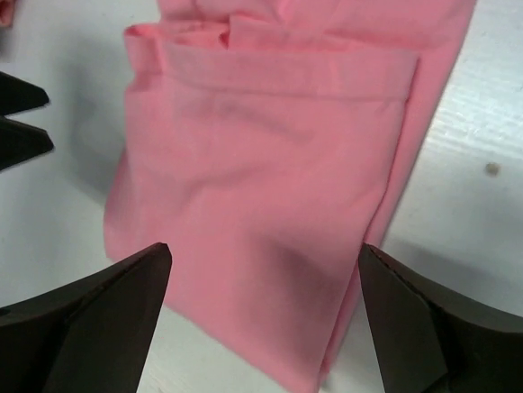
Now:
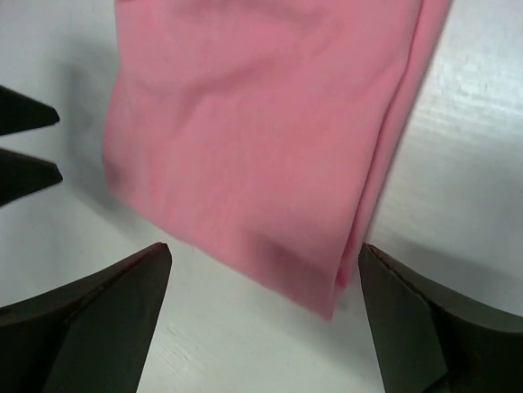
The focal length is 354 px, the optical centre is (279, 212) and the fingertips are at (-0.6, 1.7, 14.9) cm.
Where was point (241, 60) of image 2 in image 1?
[239, 164]
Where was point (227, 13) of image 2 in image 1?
[227, 120]
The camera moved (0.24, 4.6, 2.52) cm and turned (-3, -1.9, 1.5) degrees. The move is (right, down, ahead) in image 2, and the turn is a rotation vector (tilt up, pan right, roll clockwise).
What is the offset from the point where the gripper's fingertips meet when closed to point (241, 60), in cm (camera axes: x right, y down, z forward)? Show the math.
Match in image 1: (239, 164)
Lens distortion: small
With the camera's turn undone = (239, 164) rotated by (3, 1.9, -1.5) degrees = (249, 146)
Disparity in y = 146 − 60 = 86 px
Pixels from centre = 146 − 212 = -66 px
Depth = (focal length × move down − pixels from centre × move ahead) / disparity = (354 × 4.6 − (-66) × 2.52) / 86 = (1628.4 − (-166.32)) / 86 = 1794.72 / 86 = 20.9 cm
Right of the camera = (x − centre x) × depth / focal length = (241 − 279) × 20.9 / 354 = -2.2 cm
Down from the camera = (y − centre y) × depth / focal length = (60 − 212) × 20.9 / 354 = -9.0 cm
From the fingertips = (right, down, depth) − fingertips = (-2.2, -9.0, 20.9) − (-0.6, 1.7, 14.9) = (-1.6, -10.7, 6.0) cm
Would the fingertips close on that exact spot? no
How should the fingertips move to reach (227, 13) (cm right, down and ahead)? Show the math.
Match in image 1: (227, 120)
Lens distortion: small
With the camera's turn undone = (227, 120) rotated by (3, 1.9, -1.5) degrees = (236, 102)
Disparity in y = 102 − 13 = 89 px
Pixels from centre = 102 − 212 = -110 px
Depth = (focal length × move down − pixels from centre × move ahead) / disparity = (354 × 4.6 − (-110) × 2.52) / 89 = (1628.4 − (-277.2)) / 89 = 1905.6 / 89 = 21.4 cm
Right of the camera ≈ -3.2 cm
Down from the camera ≈ -12.2 cm
From the fingertips = (right, down, depth) − fingertips = (-3.2, -12.2, 21.4) − (-0.6, 1.7, 14.9) = (-2.6, -13.9, 6.5) cm
Would the fingertips close on that exact spot? no
